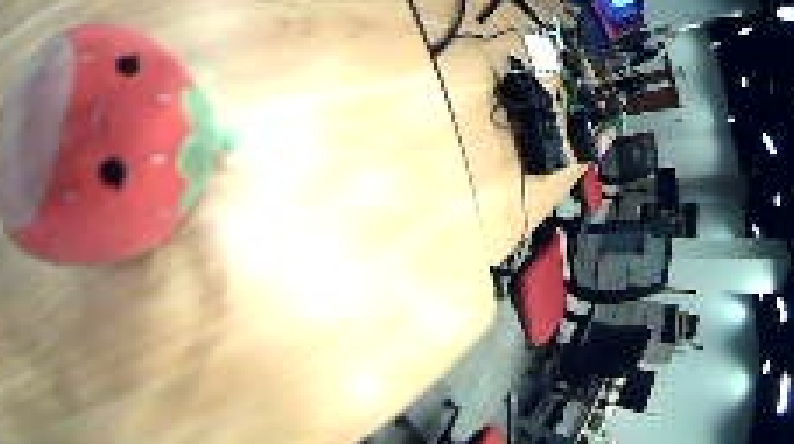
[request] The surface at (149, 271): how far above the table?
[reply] 0.000m
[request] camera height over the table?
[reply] 0.194m
